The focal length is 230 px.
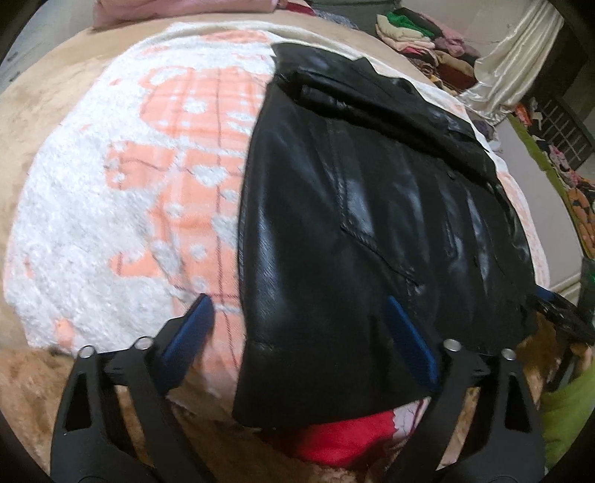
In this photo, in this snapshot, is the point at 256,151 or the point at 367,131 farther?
the point at 367,131

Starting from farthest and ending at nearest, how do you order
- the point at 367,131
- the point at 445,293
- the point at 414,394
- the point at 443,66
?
the point at 443,66 > the point at 367,131 > the point at 445,293 > the point at 414,394

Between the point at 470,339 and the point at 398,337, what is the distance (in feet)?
0.427

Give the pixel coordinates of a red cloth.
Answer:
[345, 433]

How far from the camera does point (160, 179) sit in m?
0.134

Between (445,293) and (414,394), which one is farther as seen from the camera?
(445,293)

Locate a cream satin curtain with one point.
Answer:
(513,62)

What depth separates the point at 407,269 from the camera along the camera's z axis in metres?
0.157

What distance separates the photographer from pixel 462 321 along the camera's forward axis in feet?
0.508

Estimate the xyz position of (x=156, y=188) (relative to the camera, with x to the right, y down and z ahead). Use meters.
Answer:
(-0.097, -0.033, 0.130)

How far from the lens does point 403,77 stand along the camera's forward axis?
0.571 meters

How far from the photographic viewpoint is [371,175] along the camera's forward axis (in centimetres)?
18.7

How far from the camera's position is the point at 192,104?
0.181m

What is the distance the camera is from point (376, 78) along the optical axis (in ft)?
0.969

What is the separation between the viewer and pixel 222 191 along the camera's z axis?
14.7cm

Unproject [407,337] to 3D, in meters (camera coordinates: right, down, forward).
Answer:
(0.049, 0.046, 0.086)

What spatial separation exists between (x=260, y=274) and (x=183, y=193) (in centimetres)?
7.7

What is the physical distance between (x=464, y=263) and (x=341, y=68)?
0.300 m

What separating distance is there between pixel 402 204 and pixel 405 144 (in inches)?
4.66

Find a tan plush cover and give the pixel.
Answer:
(44,111)
